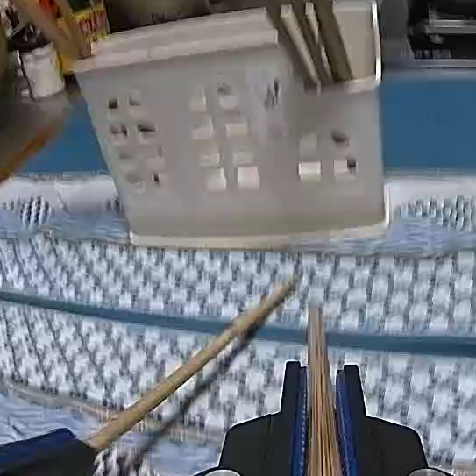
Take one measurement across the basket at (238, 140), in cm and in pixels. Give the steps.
True size ≈ 15.9 cm
Edge pixels: (219, 15), (250, 244)
Size in pixels = sqrt((250 - 219)^2 + (244 - 15)^2) = 231 px
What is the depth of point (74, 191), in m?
0.473
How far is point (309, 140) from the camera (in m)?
0.323
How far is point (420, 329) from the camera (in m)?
0.291
